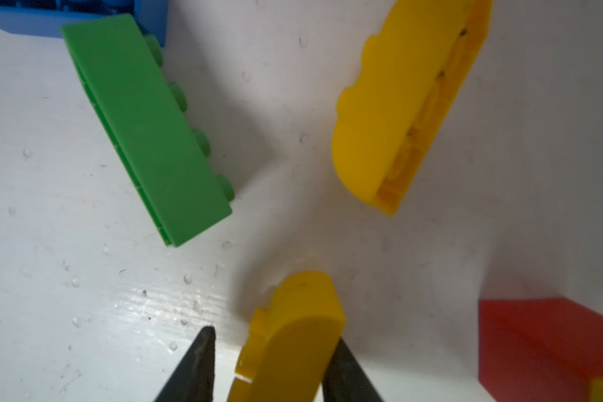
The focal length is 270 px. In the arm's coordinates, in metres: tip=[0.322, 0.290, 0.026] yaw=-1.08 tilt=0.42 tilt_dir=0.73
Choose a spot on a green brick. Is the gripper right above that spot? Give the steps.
Green brick: at (140, 105)
Spot straight below the gripper: (269, 340)
Error right in the picture ≈ -0.036 m
Error up in the picture ≈ 0.073 m
Picture right, in the arm's axes = (cos(yaw), sin(yaw)) = (cos(-1.08), sin(-1.08)) = (0.471, -0.882)
Picture up, in the arm's axes = (-sin(yaw), cos(yaw)) = (0.882, 0.471)
Move = error right × picture right + error up × picture up = -0.036 × (0.471, -0.882) + 0.073 × (0.882, 0.471) = (0.047, 0.066) m
Goal = tip + move = (0.322, 0.290) + (0.047, 0.066) = (0.369, 0.356) m
Distance to move = √(0.047² + 0.066²) = 0.081 m
Lined up (within 0.02 m)? 0.081 ≥ 0.02, so no
